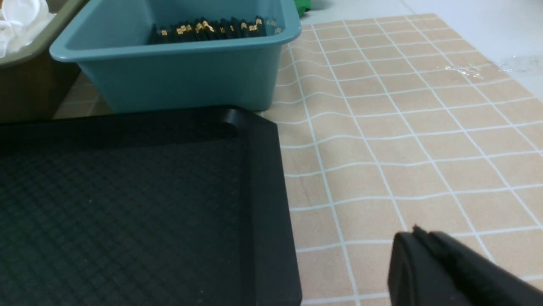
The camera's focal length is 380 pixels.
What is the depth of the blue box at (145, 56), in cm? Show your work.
Physical span ≈ 19.9 cm
Edges: (52, 56), (280, 56)
Span in the image = 280 - 52 = 228 px
Distance from the camera = focal length × physical span / span in the image = 380 × 19.9 / 228 = 33.2 cm
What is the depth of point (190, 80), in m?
0.371
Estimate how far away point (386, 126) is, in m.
0.385
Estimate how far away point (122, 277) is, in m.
0.263
